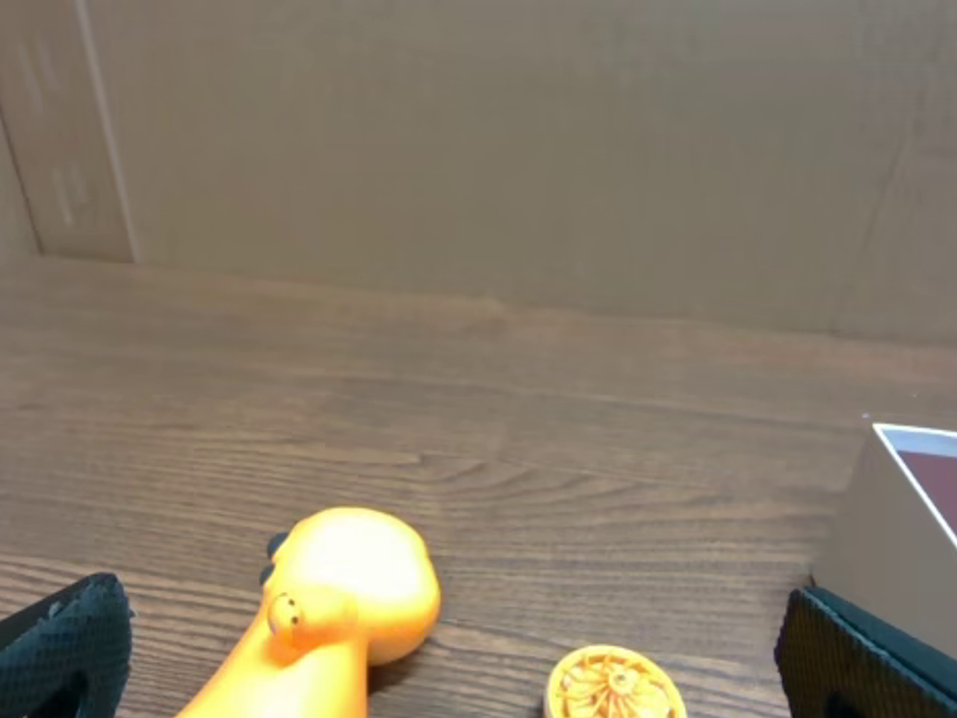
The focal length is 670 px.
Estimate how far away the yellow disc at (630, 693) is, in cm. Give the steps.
Actual size ≈ 5.0 cm
Endpoints: (546, 693), (678, 693)
Apparent size = 678 − 546 = 132 px
Distance = focal length × actual size ÷ apparent size = 670 × 5.0 ÷ 132 = 25.4 cm
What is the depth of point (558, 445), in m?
0.43
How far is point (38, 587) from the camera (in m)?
0.31
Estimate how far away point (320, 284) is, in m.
0.64
